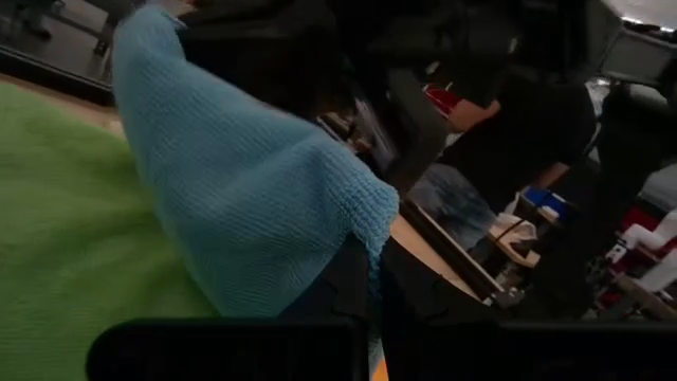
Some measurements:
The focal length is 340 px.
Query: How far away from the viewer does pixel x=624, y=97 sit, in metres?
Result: 0.392
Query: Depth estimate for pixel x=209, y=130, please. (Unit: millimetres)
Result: 133
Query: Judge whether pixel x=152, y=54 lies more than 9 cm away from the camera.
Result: Yes.
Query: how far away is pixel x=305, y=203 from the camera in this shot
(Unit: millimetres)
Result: 116
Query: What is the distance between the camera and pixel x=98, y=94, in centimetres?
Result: 37.4
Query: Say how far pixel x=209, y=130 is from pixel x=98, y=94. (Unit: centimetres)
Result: 33.5
